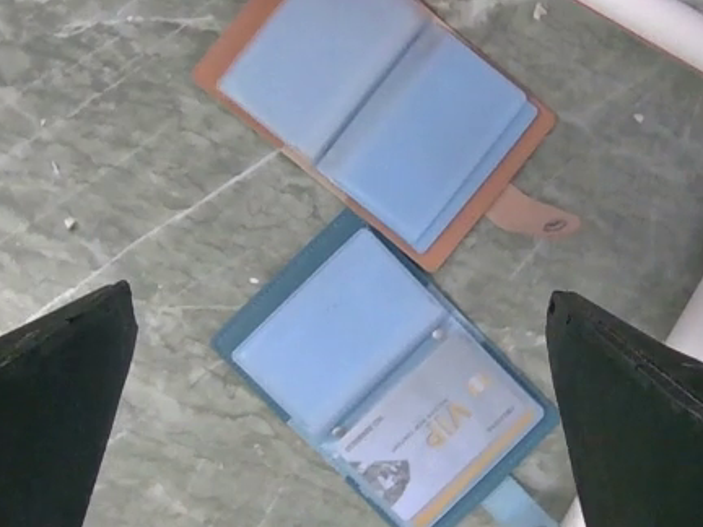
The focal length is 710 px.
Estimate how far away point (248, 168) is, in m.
0.365
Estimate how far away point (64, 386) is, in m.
0.114
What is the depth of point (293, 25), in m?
0.345
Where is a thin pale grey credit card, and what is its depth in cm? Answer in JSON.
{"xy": [454, 413], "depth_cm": 36.0}
